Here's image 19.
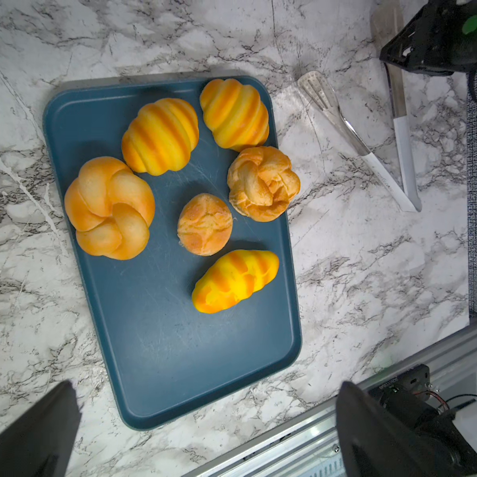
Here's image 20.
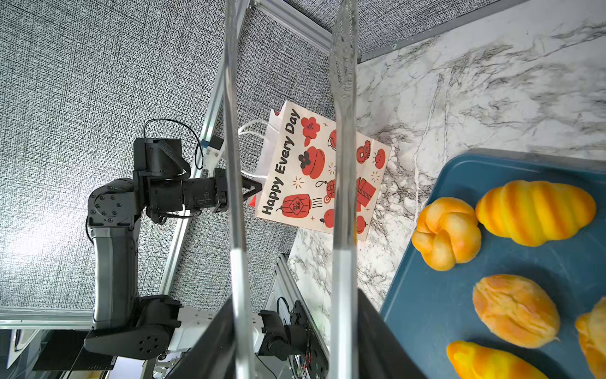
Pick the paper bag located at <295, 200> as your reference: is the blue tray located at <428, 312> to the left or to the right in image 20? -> right
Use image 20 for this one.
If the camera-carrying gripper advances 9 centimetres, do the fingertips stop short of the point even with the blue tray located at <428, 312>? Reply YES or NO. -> YES
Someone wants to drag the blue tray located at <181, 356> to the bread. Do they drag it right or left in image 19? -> left
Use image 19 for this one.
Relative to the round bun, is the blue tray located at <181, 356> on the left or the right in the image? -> left
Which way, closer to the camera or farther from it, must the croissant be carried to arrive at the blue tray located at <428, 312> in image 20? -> farther
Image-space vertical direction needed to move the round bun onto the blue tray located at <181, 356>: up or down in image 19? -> down
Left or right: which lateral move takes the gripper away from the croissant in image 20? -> left
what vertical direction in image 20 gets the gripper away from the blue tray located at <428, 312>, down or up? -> up
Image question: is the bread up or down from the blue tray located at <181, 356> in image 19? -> up
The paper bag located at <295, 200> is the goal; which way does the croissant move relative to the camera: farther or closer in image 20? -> farther
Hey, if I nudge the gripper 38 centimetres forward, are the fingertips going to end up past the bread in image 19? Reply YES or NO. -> YES
